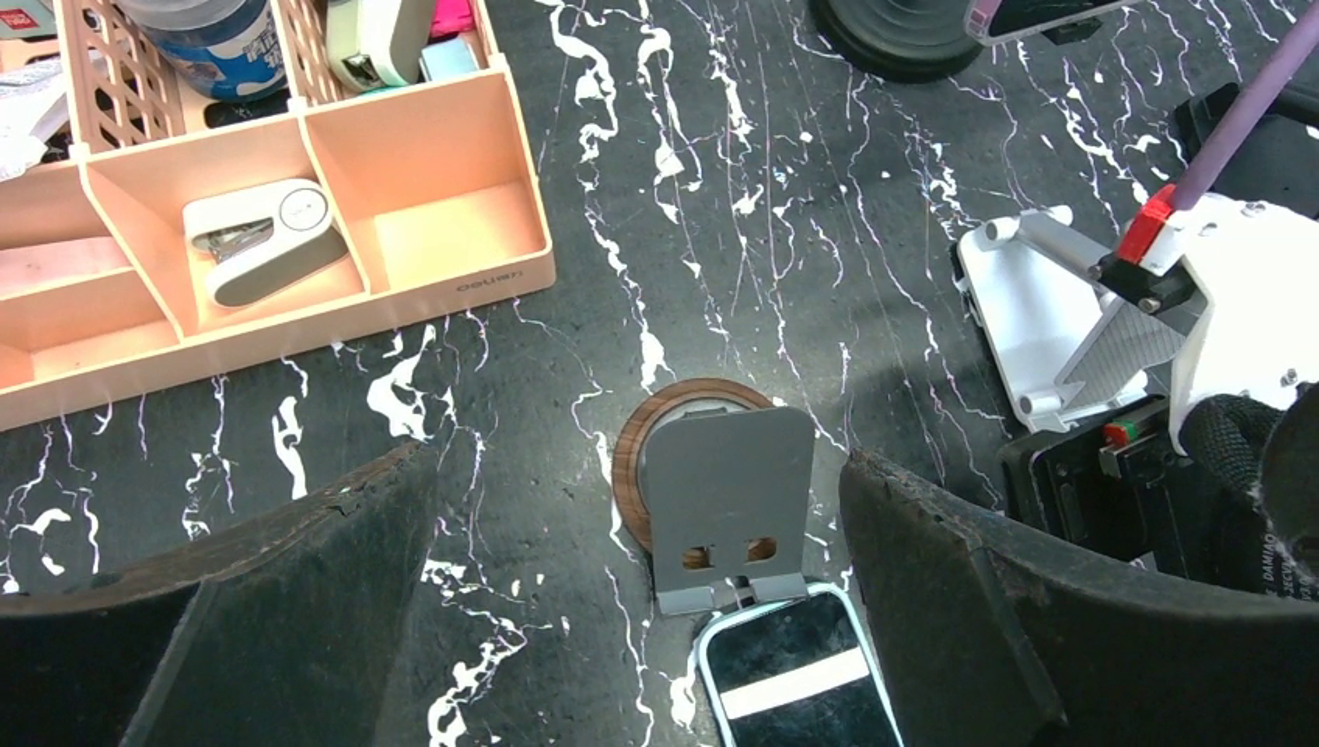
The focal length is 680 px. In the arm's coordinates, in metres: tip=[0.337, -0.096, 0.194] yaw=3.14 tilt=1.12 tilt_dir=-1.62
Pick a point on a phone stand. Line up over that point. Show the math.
Phone stand: pixel (725, 459)
Going straight down, the gripper lands at: (608, 507)
Gap right in the image ≈ 0.043 m
Gap up in the image ≈ 0.015 m
Image right, in the arm's axes = (cos(yaw), sin(yaw)) = (cos(3.14), sin(3.14)) = (-1.000, 0.002)
Image up, in the arm's axes = (-sin(yaw), cos(yaw)) = (-0.002, -1.000)
Move = gap right * image right + gap up * image up = 0.043 * (-1.000, 0.002) + 0.015 * (-0.002, -1.000) = (-0.043, -0.015) m
Goal = tip + move = (0.337, -0.096) + (-0.043, -0.015) = (0.294, -0.111) m
Length of the move = sqrt((-0.043)^2 + (-0.015)^2) = 0.046 m
Lined up to begin with (within 0.02 m)? 0.046 >= 0.02, so no
